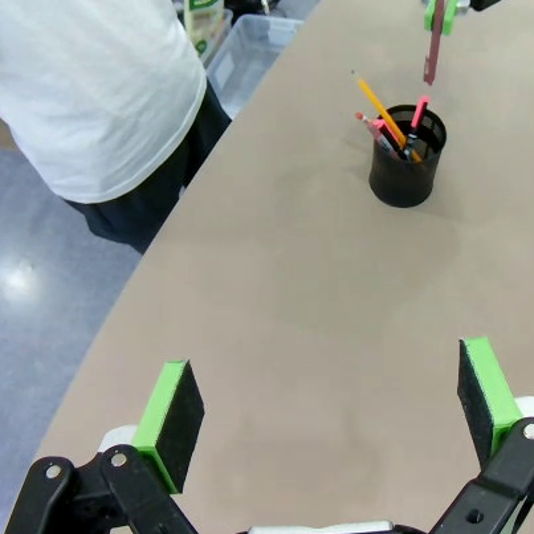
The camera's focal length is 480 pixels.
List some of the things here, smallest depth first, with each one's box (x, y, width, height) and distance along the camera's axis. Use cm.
1. pink pen: [355, 113, 43, 45]; 50.8 cm
2. black mesh pen holder: [370, 105, 77, 103]; 54.7 cm
3. clear plastic bin: [208, 15, 94, 103]; 196.7 cm

